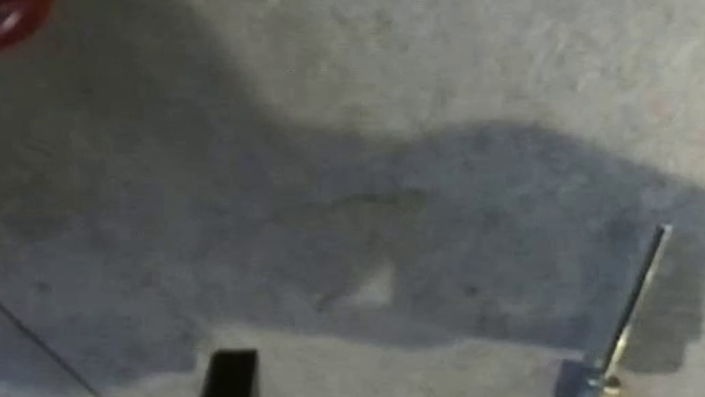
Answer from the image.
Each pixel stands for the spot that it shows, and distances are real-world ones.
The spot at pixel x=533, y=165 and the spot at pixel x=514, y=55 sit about 2 cm from each other.
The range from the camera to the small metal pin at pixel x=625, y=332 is 18 cm.
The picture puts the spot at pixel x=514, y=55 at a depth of 17 cm.
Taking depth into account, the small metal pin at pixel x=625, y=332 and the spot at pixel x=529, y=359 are 2 cm apart.
